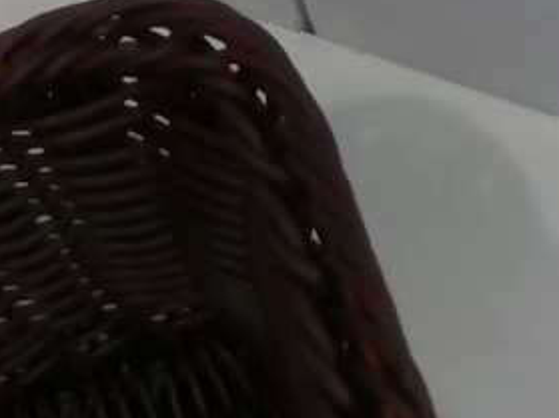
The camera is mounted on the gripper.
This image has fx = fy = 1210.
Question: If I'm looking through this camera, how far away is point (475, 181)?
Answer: The distance between the camera and point (475, 181) comes out to 32.7 centimetres.

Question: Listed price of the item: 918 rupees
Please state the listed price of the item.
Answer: 918 rupees

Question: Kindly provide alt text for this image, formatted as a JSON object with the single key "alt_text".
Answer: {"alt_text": "Close-up of an empty-looking dark brown woven basket on a pale surface"}

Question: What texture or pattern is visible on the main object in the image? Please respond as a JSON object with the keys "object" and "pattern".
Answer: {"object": "basket", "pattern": "woven strands with small gaps and a braided-looking rim"}

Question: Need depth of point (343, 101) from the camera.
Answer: In camera coordinates, point (343, 101) has a depth of 34.5 centimetres.

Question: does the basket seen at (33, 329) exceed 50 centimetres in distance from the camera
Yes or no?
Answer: no

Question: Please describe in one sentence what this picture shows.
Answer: The picture shows a close, slightly blurred view of a dark brown woven basket resting on a pale, smooth surface, with a soft shadow to its right.

